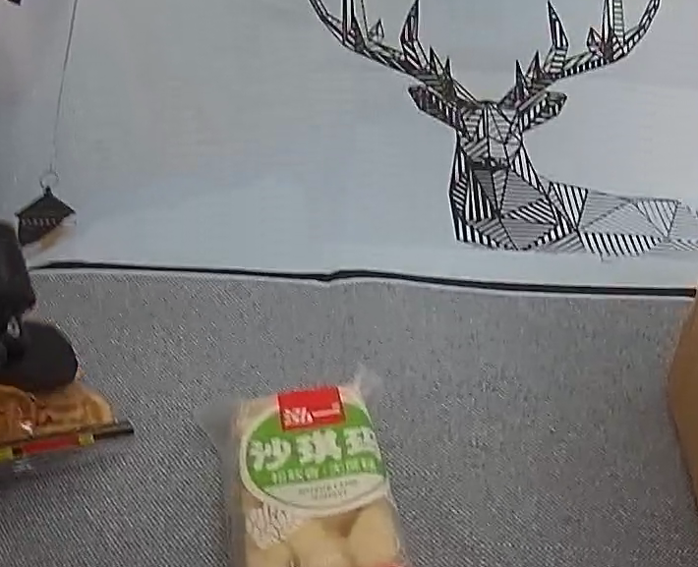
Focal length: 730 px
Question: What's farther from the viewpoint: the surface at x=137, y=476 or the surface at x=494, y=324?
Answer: Out of the surface at x=137, y=476 and the surface at x=494, y=324, the one further from the camera is the surface at x=494, y=324.

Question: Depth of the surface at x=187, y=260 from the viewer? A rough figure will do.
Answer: From where the picture was taken, the surface at x=187, y=260 is about 29cm away.

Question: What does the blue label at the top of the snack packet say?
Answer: The label at the top of the packet is red, not blue, and it has white Chinese characters on it.

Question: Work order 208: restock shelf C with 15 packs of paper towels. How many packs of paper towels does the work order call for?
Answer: It calls for 15 packs of paper towels.

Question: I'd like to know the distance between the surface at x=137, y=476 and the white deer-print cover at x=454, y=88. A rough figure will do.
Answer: distance from the surface at x=137, y=476 to the white deer-print cover at x=454, y=88 is roughly 26cm

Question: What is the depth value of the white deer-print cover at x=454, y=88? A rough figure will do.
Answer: The z-distance from the camera to the white deer-print cover at x=454, y=88 is 38cm.

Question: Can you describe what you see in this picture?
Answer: A packaged snack with a green and red label lies on a grey textured surface, in front of a pale sheet printed with a geometric antlered deer, with a dark object partly in view at the left.

